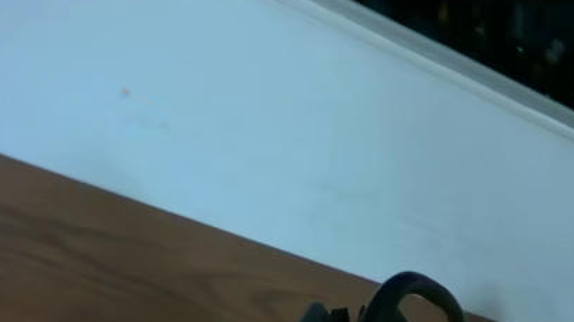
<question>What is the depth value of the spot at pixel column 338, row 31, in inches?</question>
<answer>20.4 in.</answer>
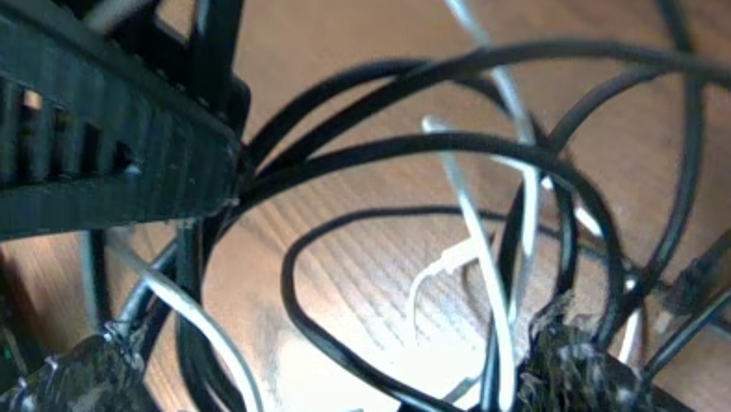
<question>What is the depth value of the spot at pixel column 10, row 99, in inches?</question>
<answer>3.1 in.</answer>
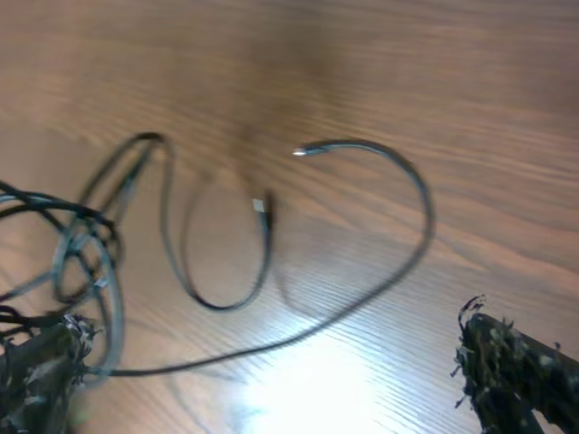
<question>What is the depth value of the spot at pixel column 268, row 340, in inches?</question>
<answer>15.2 in.</answer>
